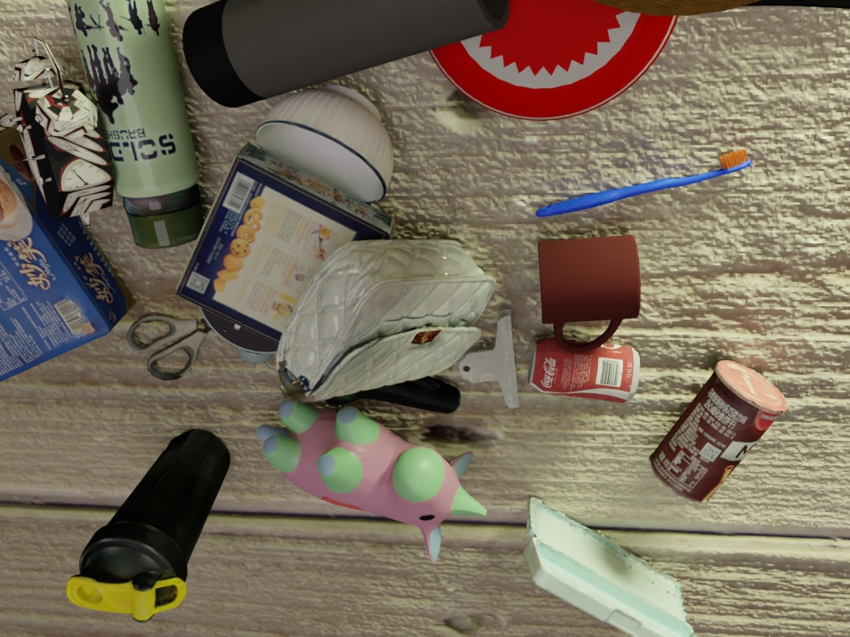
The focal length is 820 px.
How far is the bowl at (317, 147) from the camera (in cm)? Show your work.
Opposite edges: (269, 111), (392, 175)
Physical span ≈ 11.6 cm
Apparent span = √((392 − 269)² + (175 − 111)²) = 139 px
Distance from the camera = focal length × physical span / apparent span = 820 × 11.6 / 139 = 68.4 cm
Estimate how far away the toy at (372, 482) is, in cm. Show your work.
Opposite edges: (281, 405), (484, 515)
Physical span ≈ 23.3 cm
Apparent span = √((484 − 281)² + (515 − 405)²) = 231 px
Distance from the camera = focal length × physical span / apparent span = 820 × 23.3 / 231 = 82.7 cm
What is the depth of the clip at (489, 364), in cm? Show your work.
Opposite edges: (504, 309), (514, 408)
Physical span ≈ 9.6 cm
Apparent span = √((514 − 504)² + (408 − 309)²) = 100 px
Distance from the camera = focal length × physical span / apparent span = 820 × 9.6 / 100 = 78.7 cm
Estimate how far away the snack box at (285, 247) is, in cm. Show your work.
Opposite edges: (234, 159), (389, 238)
Physical span ≈ 15.1 cm
Apparent span = √((389 − 234)² + (238 − 159)²) = 174 px
Distance from the camera = focal length × physical span / apparent span = 820 × 15.1 / 174 = 71.2 cm
